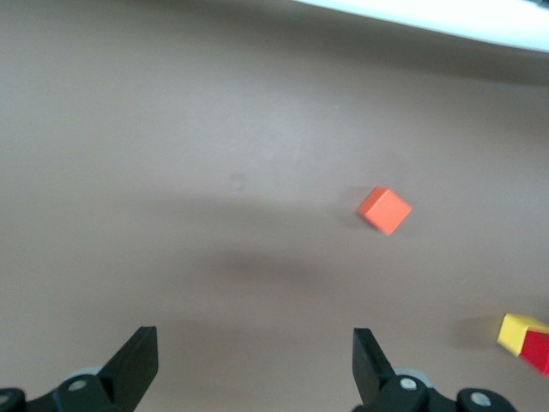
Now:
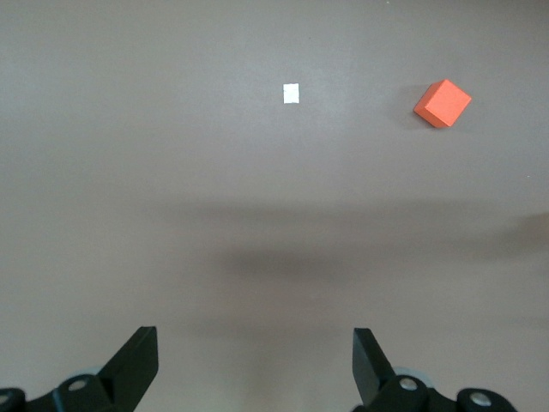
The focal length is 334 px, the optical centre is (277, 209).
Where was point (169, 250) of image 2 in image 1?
[101, 330]
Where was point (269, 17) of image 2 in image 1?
[221, 110]
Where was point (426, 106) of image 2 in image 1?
[369, 211]
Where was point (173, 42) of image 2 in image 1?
[122, 124]
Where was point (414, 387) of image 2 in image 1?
on the gripper
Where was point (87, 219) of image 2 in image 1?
[13, 292]
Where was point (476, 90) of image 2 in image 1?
[418, 197]
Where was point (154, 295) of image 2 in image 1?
hidden
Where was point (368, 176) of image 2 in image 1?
[311, 270]
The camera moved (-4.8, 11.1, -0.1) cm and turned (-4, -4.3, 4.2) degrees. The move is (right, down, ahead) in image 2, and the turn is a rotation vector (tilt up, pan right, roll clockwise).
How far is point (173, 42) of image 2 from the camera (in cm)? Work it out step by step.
Match in image 1: (122, 124)
Lens distortion: small
With the camera's turn undone = (122, 124) rotated by (4, 4.3, -4.2) degrees = (142, 113)
Disparity in y = 113 - 42 = 71 px
Pixels from centre = 113 - 209 = -96 px
Depth = (focal length * move down - pixels from centre * move ahead) / disparity = (334 * 11.1 - (-96) * (-0.1)) / 71 = (3707.4 - 9.6) / 71 = 3697.8 / 71 = 52.1 cm
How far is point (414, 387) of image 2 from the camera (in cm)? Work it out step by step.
Match in image 1: it moves with the camera, so can't triangulate
Estimated depth ~ 10.1 cm
